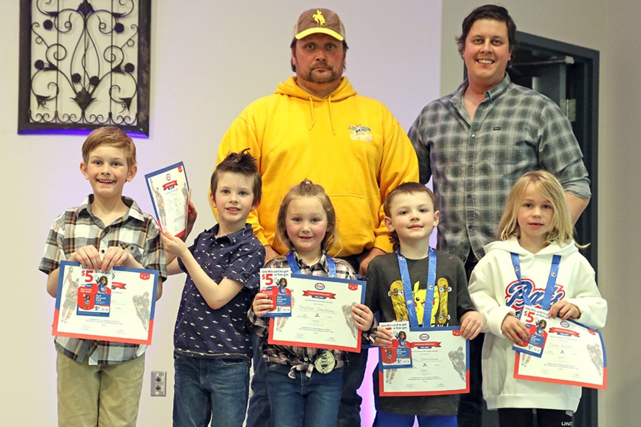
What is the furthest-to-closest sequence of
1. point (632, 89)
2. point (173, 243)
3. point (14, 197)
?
point (632, 89) > point (14, 197) > point (173, 243)

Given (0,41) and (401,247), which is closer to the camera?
(401,247)

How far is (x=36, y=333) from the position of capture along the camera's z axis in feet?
11.8

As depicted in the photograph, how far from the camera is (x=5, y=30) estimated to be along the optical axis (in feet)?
11.7

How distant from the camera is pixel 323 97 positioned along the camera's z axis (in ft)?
10.2

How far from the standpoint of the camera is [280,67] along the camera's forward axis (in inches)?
152

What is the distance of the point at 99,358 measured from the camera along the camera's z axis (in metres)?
2.55

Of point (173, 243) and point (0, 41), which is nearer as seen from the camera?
point (173, 243)

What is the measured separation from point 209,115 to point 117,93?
0.46 m

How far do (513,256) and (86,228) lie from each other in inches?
61.8

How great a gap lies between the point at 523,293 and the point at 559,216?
1.08ft

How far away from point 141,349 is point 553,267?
1535mm

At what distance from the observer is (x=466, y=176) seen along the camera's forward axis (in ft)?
10.2

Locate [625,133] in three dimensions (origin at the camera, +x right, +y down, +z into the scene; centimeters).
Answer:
(192, -51, 464)

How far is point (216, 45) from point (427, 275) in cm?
181

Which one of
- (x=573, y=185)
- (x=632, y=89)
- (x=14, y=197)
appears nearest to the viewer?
(x=573, y=185)

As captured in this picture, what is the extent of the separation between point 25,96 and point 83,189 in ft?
1.73

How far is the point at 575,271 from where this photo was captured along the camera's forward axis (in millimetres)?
2752

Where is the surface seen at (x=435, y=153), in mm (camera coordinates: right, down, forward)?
(500, -262, 3199)

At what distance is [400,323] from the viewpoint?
8.48 feet

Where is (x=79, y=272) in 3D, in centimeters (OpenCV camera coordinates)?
(-81, 20, 248)

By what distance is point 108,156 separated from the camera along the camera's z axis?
2621mm
